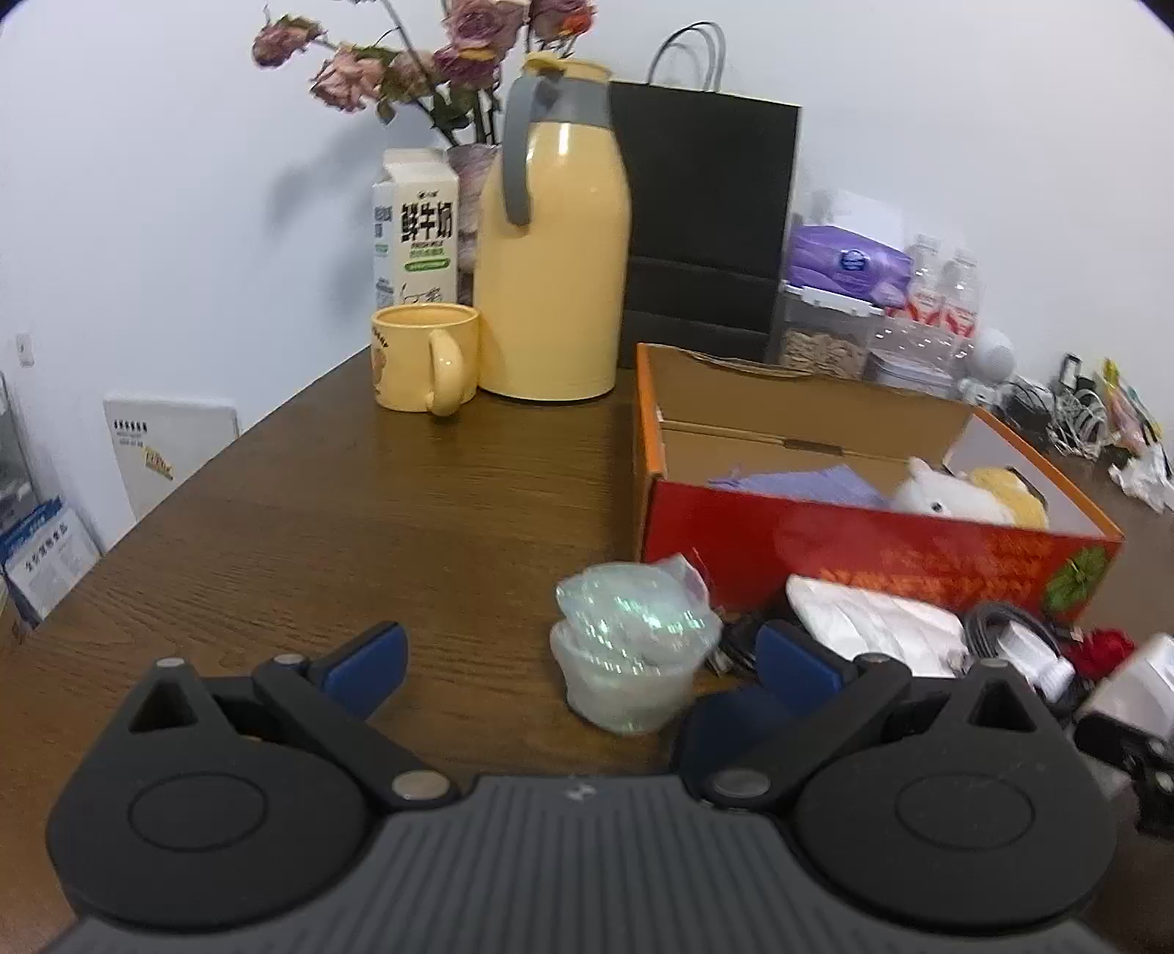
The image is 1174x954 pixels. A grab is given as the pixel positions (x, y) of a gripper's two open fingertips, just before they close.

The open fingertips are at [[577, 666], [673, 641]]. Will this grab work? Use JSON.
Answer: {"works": false, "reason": "too_narrow"}

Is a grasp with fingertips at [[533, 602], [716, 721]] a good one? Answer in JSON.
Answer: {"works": true}

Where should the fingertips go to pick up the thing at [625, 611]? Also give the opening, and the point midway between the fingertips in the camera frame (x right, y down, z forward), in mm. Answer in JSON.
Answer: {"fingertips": [[521, 634], [733, 674]], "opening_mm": 83, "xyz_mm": [17, 63, 201]}

